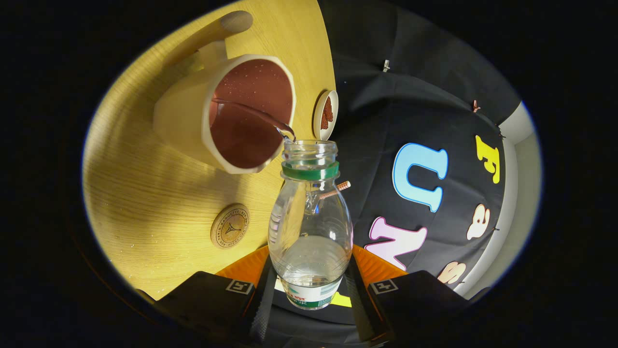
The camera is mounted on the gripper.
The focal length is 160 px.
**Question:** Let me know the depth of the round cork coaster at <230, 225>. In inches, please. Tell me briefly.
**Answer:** Depth: 8.9 inches.

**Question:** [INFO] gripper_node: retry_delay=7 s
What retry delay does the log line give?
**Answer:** The log line gives a retry delay of 7 s.

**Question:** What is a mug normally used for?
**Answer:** Drinking hot beverages

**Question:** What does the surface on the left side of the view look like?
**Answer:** It is a light yellowish surface with a wood-grain look.

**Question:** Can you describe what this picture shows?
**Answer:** A fisheye view shows a clear bottle between gripper jaws, with a tilted cream mug beside it, a wooden surface, and colorful letters on black cloth.

